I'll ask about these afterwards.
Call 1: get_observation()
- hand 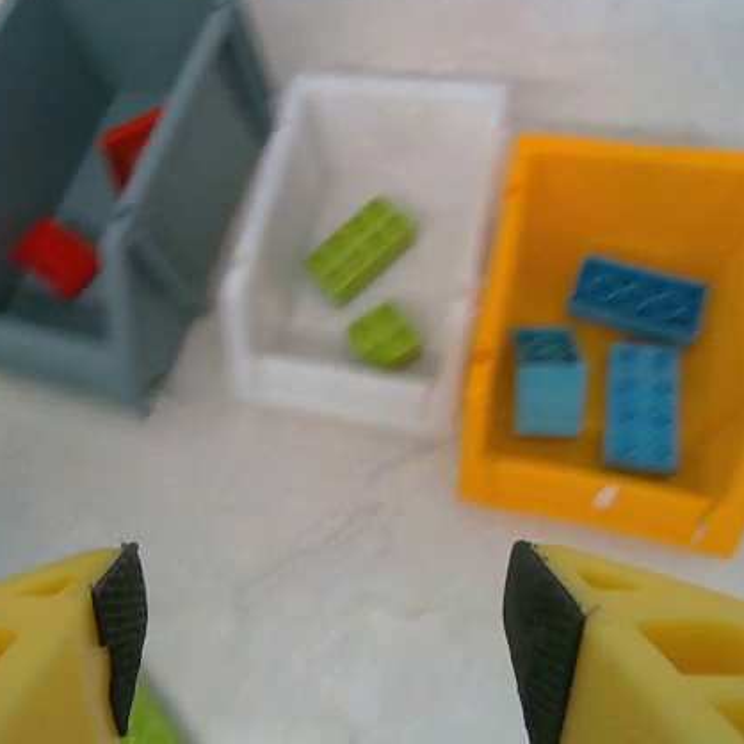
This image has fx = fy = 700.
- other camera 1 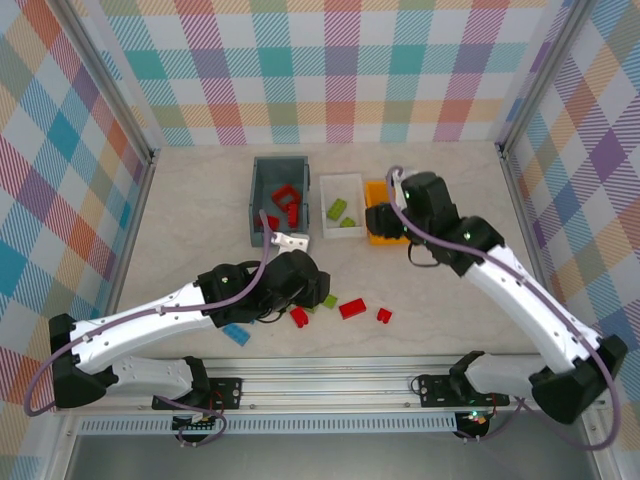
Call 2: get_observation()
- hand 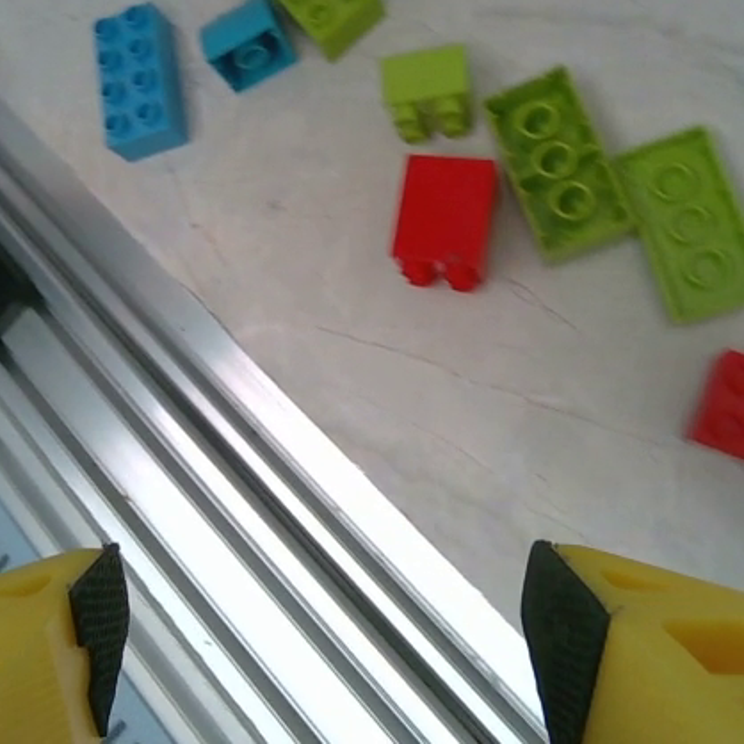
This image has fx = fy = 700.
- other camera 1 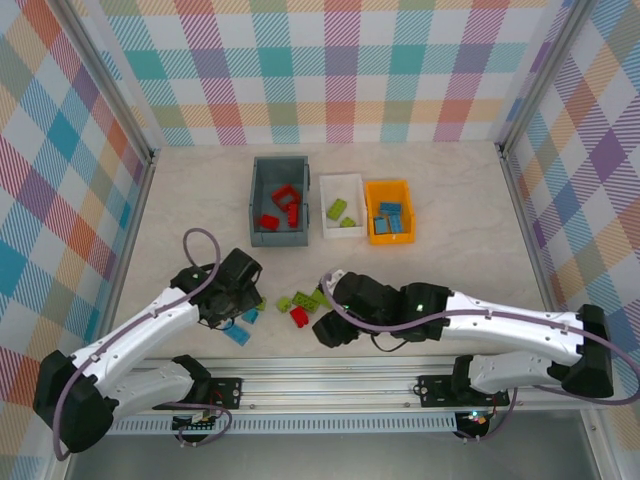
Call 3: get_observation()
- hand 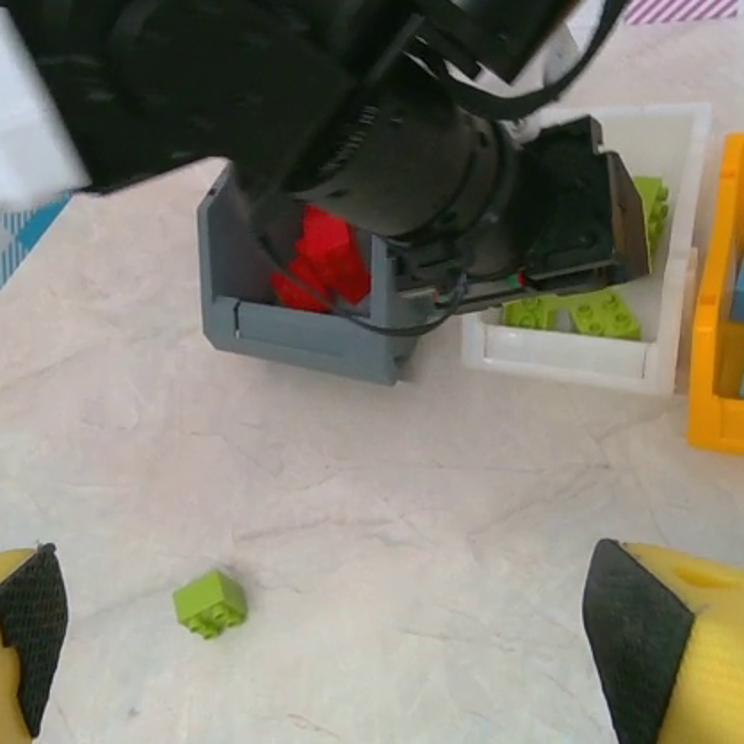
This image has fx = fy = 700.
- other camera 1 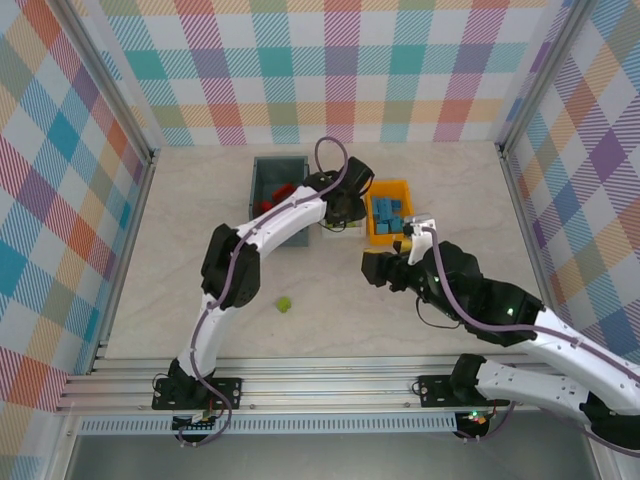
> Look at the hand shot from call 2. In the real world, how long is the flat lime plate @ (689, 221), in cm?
6.5
